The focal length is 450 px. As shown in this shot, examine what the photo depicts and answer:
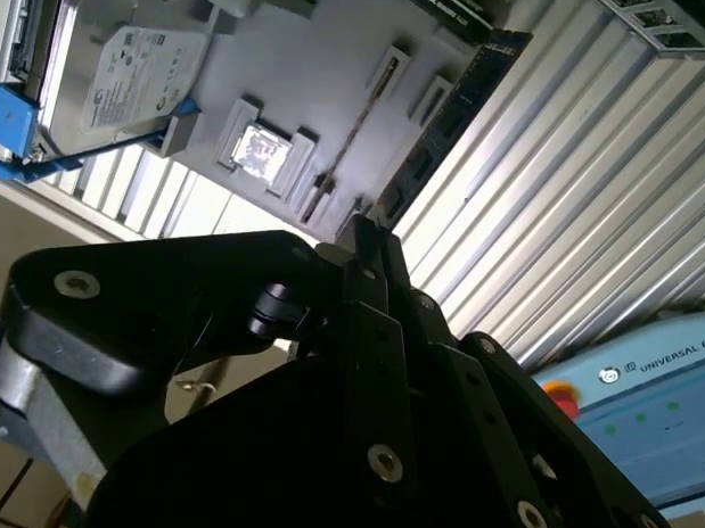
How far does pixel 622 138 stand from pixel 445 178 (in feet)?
0.429

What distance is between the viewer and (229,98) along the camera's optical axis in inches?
13.08

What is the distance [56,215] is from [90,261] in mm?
386

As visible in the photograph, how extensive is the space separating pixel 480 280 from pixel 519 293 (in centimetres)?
3.7

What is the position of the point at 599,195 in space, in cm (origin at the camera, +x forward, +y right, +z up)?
(34.7, 19.3, 5.4)

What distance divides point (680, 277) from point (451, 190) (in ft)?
0.681

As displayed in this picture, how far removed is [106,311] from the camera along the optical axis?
70mm

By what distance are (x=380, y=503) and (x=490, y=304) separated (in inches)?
14.24

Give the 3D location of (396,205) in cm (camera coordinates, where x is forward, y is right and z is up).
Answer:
(15.5, 1.5, 2.0)

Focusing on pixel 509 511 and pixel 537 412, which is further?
pixel 537 412

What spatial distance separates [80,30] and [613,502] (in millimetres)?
245

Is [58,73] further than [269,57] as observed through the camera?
No

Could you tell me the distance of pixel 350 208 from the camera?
36.2 centimetres

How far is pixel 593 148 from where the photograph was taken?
332 millimetres

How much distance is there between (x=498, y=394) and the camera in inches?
3.98

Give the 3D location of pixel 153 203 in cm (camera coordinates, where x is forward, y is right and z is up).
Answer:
(38.4, -17.0, 5.2)

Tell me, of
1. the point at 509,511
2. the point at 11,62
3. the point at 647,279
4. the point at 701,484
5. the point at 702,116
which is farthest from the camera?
the point at 701,484

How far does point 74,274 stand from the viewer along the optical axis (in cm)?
7.4

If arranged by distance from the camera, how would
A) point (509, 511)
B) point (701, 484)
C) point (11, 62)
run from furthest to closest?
point (701, 484) > point (11, 62) > point (509, 511)

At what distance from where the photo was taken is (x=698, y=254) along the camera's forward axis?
1.184 feet

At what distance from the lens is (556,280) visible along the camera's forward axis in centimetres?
38.1

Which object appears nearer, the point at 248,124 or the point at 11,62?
the point at 11,62

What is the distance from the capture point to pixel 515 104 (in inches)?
12.77
